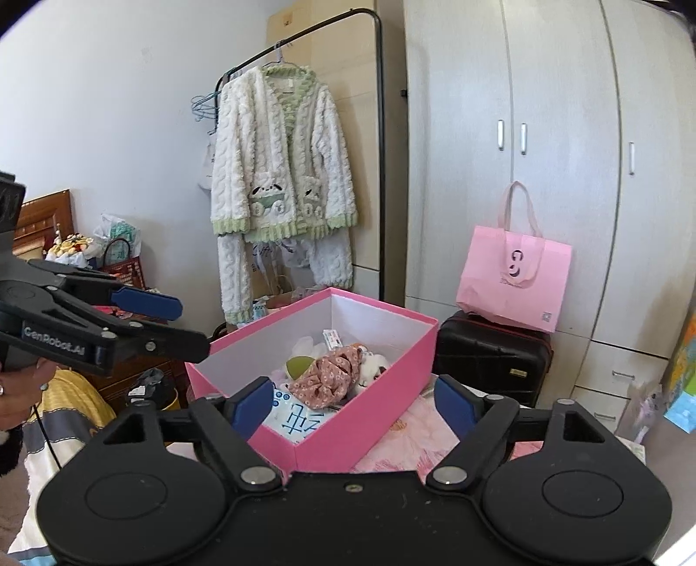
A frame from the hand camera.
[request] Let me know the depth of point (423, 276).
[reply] 113.7 cm or so.
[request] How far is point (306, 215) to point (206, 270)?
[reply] approx 75.5 cm
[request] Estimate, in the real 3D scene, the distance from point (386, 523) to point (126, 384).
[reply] 135.0 cm
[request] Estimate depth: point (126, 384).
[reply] Depth: 102.5 cm.
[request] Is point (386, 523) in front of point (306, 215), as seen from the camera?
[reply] yes
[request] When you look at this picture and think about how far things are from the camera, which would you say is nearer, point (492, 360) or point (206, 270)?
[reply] Point (492, 360) is closer to the camera.
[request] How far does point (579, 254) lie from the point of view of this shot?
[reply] Somewhere near 80.1 cm.
